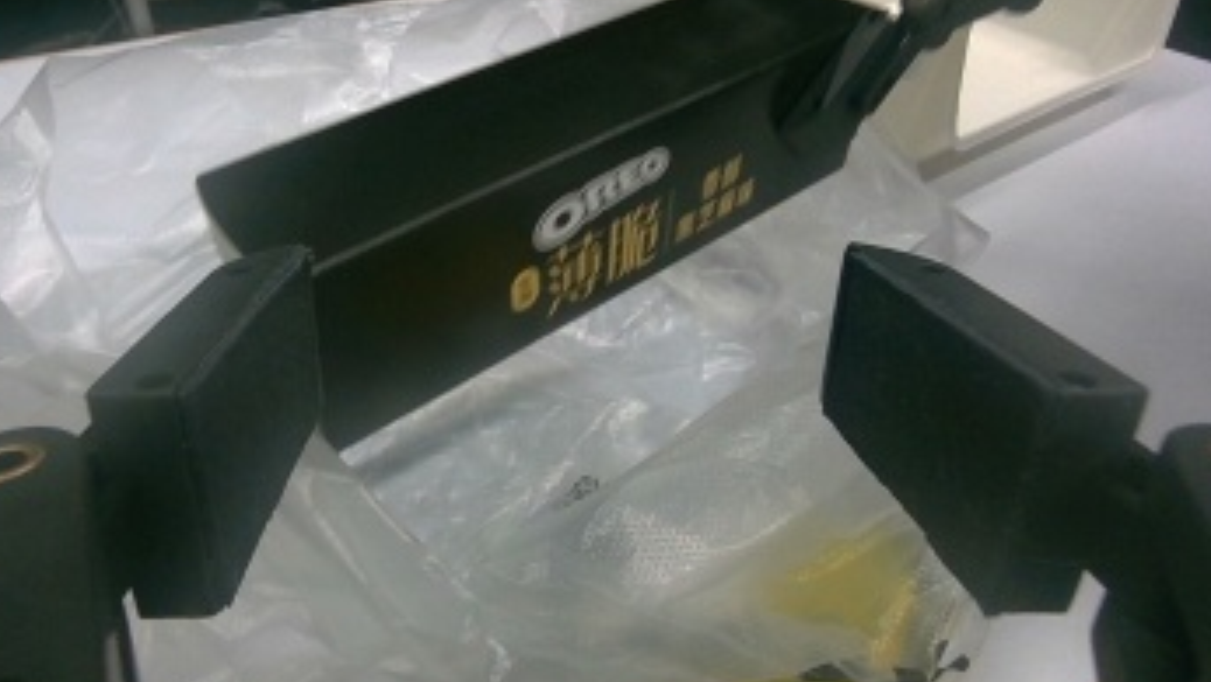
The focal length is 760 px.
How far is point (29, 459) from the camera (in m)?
0.068
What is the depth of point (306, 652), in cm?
17.4
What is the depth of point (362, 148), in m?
0.177
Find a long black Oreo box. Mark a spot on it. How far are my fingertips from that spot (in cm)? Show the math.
Where the fingertips would meet: at (589, 321), depth ≈ 11.2 cm
Long black Oreo box: at (498, 197), depth ≈ 16.7 cm
Ahead = object depth - fingertip depth = 16.7 - 11.2 = 5.5 cm
Right of the fingertips ≈ -1.5 cm
Down from the fingertips ≈ -2.6 cm
Distance = √(ahead² + right² + down²) = √(5.5² + (-1.5)² + (-2.6)²) = 6.3 cm
